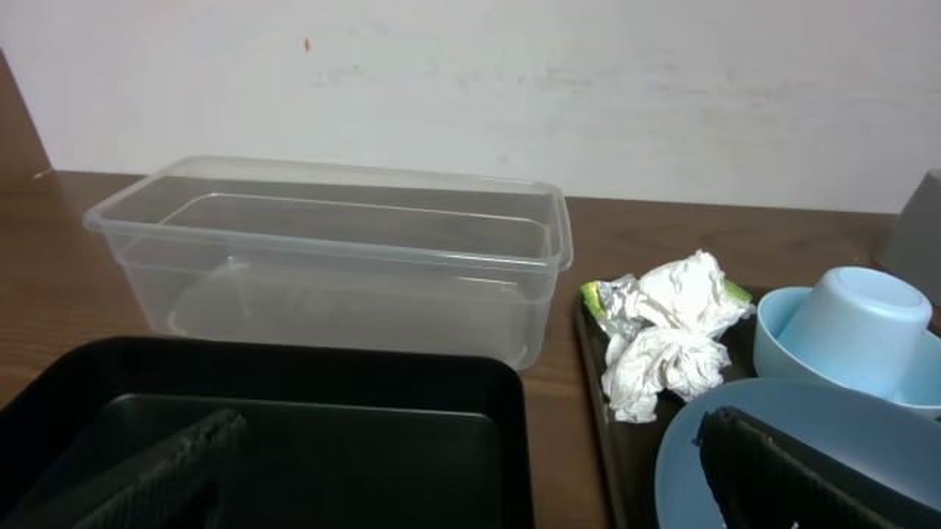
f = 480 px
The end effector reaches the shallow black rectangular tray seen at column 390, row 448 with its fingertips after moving 4.8 cm left, 14.7 cm down and 13.2 cm forward.
